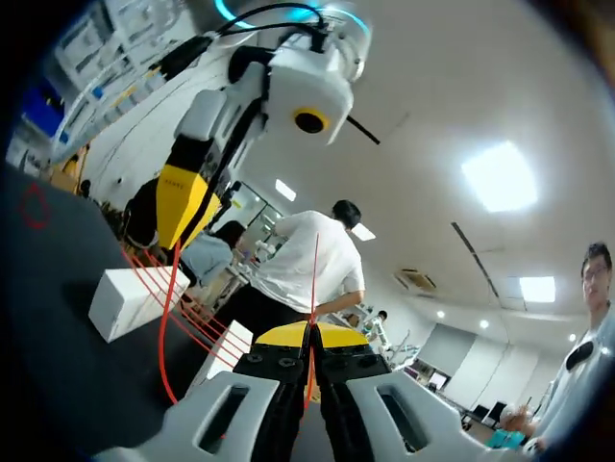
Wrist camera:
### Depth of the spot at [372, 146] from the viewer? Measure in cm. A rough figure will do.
200

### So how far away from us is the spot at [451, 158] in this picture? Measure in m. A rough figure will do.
1.39

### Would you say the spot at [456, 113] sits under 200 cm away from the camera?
Yes

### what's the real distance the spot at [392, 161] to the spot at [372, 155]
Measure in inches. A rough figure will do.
10

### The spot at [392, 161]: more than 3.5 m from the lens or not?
No

